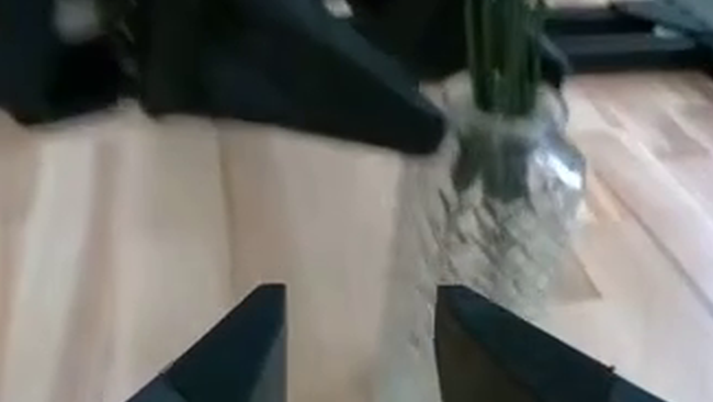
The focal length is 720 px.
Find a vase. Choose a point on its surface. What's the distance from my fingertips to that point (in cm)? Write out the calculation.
Where the fingertips would meet: at (379, 321), depth ~ 10.9 cm
Vase: at (492, 194), depth ~ 20.0 cm
Forward = object depth - fingertip depth = 20.0 - 10.9 = 9.1 cm
Right of the fingertips ~ 4.1 cm
Down from the fingertips ~ -2.0 cm
Total distance = sqrt(forward**2 + right**2 + down**2) = sqrt(9.1**2 + 4.1**2 + (-2.0)**2) = 10.2 cm
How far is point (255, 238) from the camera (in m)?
0.353
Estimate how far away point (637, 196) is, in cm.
39.2
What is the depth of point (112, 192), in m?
0.377
